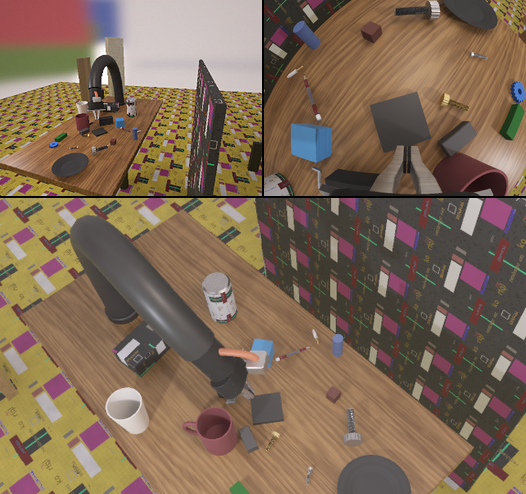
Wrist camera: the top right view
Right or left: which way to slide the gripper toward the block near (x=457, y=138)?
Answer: Going by the photo, right.
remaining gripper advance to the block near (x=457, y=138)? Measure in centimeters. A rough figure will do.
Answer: The block near (x=457, y=138): 5 centimeters.
